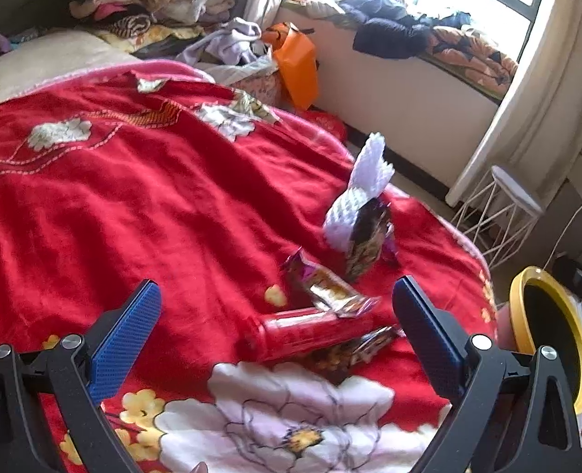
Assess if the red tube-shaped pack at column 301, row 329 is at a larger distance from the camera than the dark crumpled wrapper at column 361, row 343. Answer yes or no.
No.
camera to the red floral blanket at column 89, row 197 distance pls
21.2 centimetres.
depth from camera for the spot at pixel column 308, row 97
140.3 centimetres.
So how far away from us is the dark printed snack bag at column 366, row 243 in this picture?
22.2 centimetres.
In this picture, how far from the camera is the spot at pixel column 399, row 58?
114.1 centimetres.
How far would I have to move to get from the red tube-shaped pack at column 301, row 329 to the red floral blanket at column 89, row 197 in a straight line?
21.6 centimetres.
